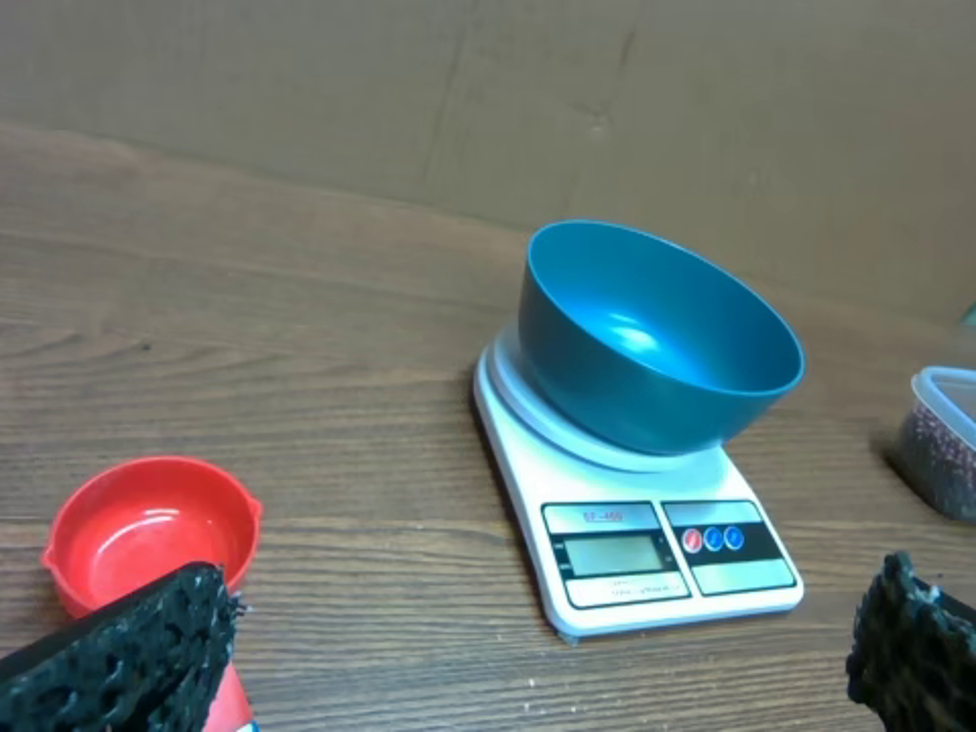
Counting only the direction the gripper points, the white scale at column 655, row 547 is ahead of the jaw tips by 188 mm.
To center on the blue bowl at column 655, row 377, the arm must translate right.
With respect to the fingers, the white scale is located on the right.
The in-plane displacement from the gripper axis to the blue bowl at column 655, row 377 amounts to 46 mm right and 66 mm down.
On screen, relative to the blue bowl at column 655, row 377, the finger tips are lower.
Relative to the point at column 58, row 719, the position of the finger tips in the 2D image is higher.
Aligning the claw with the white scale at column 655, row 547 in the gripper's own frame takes 51 mm right and 155 mm down.
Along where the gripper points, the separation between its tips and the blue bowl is 202 mm.
